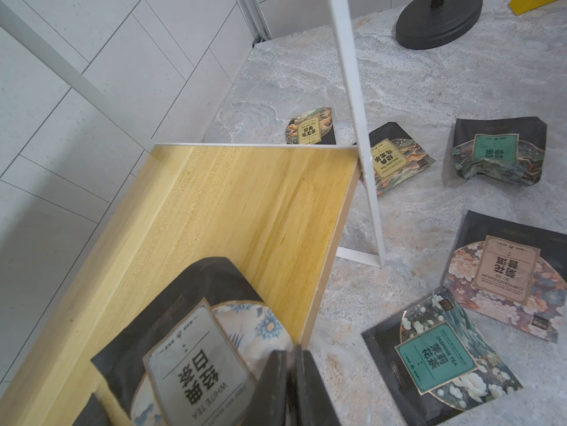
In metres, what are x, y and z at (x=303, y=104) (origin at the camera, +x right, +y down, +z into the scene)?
(0.035, -0.173, 0.418)

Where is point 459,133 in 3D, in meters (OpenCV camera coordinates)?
(0.203, -0.085, 0.268)

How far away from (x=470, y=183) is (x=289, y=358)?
26.6 centimetres

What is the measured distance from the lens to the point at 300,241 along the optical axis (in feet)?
0.38

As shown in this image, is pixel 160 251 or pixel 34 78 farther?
pixel 34 78

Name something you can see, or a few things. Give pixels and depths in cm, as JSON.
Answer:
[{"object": "white-label tea bag", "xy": [190, 354], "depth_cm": 10.1}]

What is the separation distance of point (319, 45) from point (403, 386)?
52.8 cm

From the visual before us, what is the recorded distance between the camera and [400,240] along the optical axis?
0.25 meters

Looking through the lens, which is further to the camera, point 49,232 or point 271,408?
point 49,232

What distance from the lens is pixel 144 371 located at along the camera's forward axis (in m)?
0.11

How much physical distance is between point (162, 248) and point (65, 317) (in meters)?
0.09

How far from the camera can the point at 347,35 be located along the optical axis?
8.2 cm

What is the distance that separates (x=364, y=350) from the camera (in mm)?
218

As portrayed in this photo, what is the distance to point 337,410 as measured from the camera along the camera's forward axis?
0.21 metres

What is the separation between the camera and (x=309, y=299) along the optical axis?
0.328 feet

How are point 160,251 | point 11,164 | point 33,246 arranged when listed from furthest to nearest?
point 33,246 → point 11,164 → point 160,251

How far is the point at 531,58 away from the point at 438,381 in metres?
0.36

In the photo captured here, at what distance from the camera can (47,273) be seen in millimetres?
368
